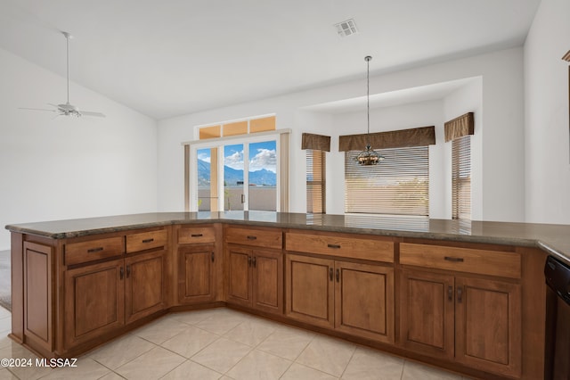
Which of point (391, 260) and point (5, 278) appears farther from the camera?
point (5, 278)

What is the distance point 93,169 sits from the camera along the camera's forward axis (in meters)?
6.03

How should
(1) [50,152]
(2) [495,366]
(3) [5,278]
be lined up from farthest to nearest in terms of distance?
(1) [50,152], (3) [5,278], (2) [495,366]

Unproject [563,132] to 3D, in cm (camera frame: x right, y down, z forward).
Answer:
(236, -49, 234)

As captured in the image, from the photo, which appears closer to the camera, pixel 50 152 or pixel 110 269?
pixel 110 269

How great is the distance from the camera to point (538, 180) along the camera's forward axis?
3047mm

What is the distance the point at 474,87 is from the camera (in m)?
3.95

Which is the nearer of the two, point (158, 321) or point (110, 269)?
point (110, 269)

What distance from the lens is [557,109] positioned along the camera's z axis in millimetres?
2447

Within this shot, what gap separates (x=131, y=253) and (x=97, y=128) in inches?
206

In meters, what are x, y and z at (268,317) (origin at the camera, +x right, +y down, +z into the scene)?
(-0.15, 1.12, 2.45)

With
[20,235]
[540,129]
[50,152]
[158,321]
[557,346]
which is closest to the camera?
[557,346]

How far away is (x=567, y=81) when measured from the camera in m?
2.16

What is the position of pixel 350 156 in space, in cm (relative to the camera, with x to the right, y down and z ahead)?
(133, -68, 561)

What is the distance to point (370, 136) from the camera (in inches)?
207

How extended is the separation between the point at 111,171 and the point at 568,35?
754 cm

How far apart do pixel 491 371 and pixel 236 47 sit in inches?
174

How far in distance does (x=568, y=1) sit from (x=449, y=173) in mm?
2817

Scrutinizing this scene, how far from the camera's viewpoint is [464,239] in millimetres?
1619

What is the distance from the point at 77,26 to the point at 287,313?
15.8ft

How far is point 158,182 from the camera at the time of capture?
7227mm

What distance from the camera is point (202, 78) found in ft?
16.4

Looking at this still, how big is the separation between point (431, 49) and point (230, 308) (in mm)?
4042
